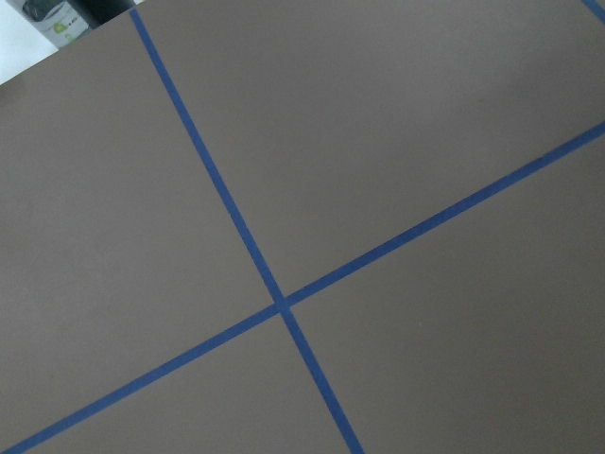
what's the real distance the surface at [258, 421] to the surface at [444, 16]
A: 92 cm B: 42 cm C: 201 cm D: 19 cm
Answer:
B
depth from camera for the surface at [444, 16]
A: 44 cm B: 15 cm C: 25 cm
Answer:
A
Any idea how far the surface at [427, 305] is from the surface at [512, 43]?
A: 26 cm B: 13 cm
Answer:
A
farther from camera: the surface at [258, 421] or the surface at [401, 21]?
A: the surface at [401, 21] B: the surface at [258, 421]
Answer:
A
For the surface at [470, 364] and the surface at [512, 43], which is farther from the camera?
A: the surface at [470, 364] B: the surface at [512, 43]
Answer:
B
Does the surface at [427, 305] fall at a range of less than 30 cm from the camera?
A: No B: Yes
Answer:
A
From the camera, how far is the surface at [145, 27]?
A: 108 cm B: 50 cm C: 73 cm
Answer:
B
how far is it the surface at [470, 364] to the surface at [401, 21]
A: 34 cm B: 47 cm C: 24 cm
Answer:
A
